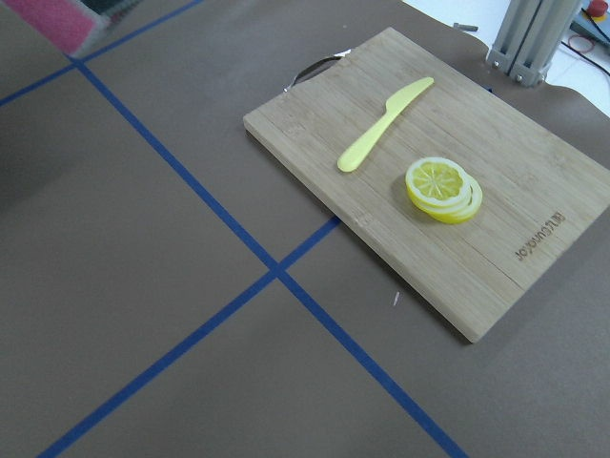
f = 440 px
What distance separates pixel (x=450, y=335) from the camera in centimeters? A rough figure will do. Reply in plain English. The camera is separated from pixel (x=450, y=335) by 38 centimeters.
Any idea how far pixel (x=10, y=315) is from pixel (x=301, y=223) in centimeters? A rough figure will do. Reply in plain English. The segment joining pixel (x=10, y=315) and pixel (x=301, y=223) has a length of 28 centimeters.
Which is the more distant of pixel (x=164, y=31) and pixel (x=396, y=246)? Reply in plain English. Of pixel (x=164, y=31) and pixel (x=396, y=246), the more remote from the camera is pixel (x=164, y=31).
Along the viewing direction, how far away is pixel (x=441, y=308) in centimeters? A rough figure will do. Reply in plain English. The estimated depth of pixel (x=441, y=308) from the camera is 38 centimeters.
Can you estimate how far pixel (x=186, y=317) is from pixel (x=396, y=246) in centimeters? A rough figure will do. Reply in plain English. The distance of pixel (x=396, y=246) from pixel (x=186, y=317) is about 20 centimeters.
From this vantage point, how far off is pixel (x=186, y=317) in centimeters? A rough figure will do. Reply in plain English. The distance between the camera and pixel (x=186, y=317) comes out to 39 centimeters.
